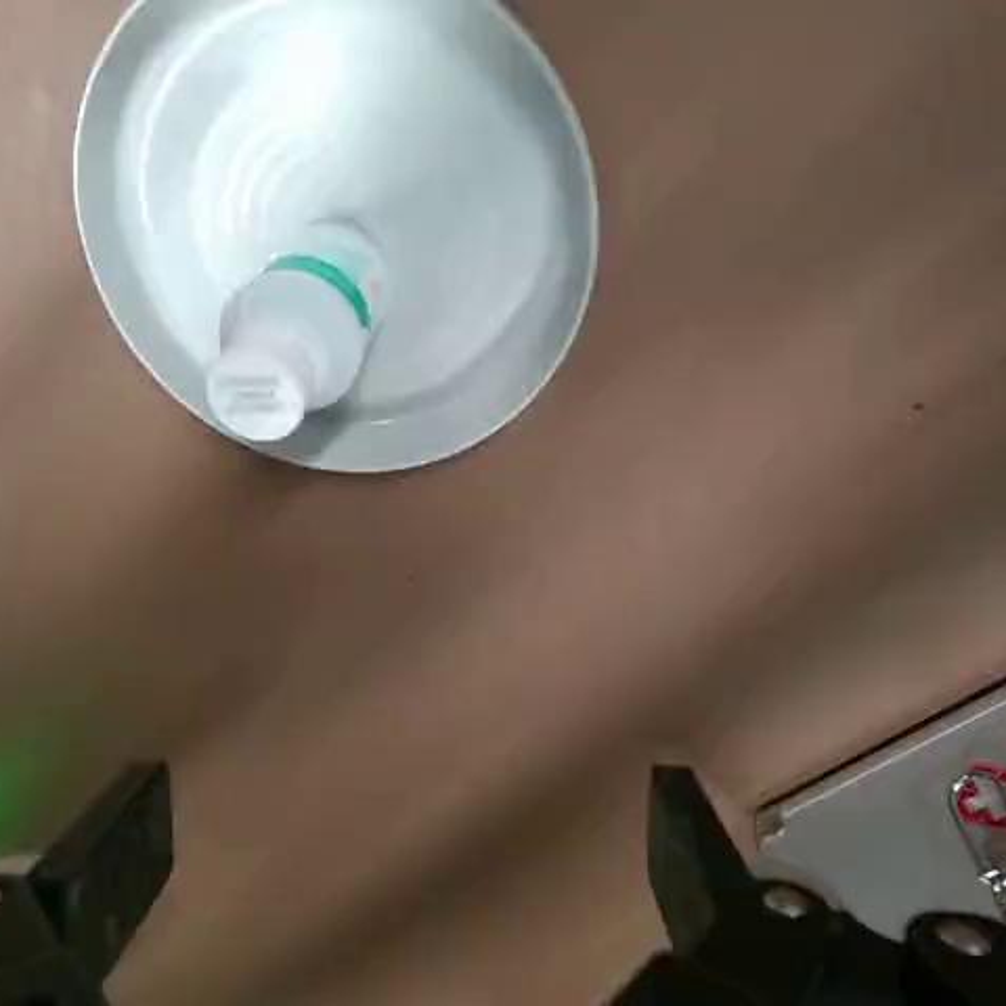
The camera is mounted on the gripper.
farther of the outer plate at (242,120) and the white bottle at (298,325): The outer plate
